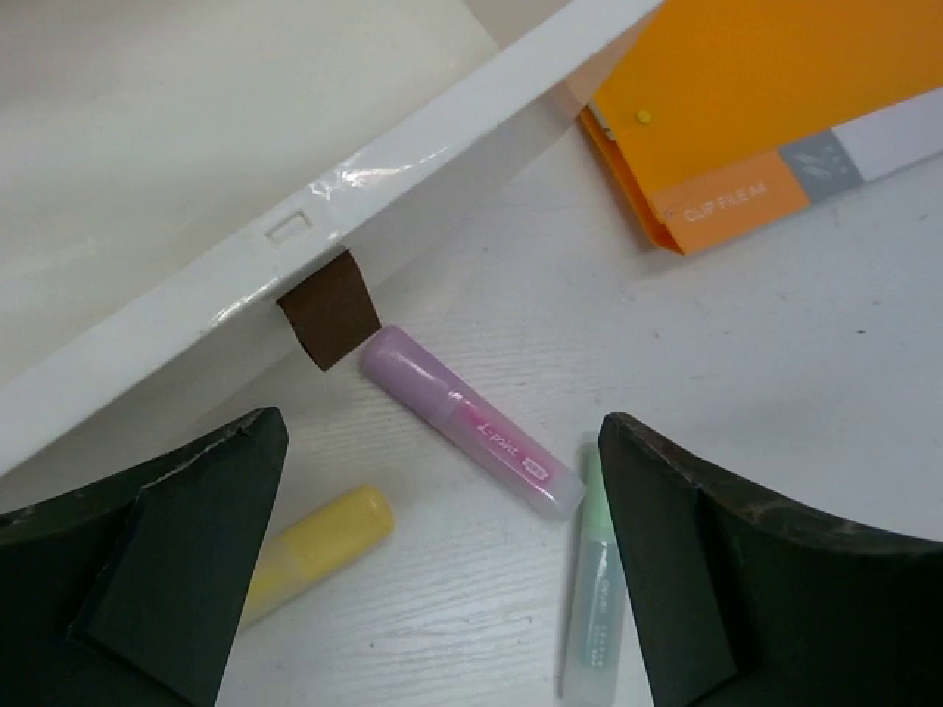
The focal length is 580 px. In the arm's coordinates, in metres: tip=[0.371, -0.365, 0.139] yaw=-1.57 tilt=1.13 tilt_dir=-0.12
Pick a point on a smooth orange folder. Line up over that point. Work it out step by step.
Smooth orange folder: at (734, 103)
Where the gripper would land: (386, 453)
Gap right in the image ≈ 0.175 m
Gap up in the image ≈ 0.186 m
Image right, in the arm's axes = (cos(yaw), sin(yaw)) = (cos(-1.57), sin(-1.57)) = (0.001, -1.000)
Image up, in the arm's axes = (-sin(yaw), cos(yaw)) = (1.000, 0.001)
Move = gap right · image right + gap up · image up = 0.175 · (0.001, -1.000) + 0.186 · (1.000, 0.001) = (0.186, -0.175) m
New position = tip + move = (0.371, -0.365) + (0.186, -0.175) = (0.557, -0.540) m
Distance to move = √(0.186² + (-0.175)²) = 0.255 m
Lined up before the move (within 0.02 m)? 0.255 ≥ 0.02, so no
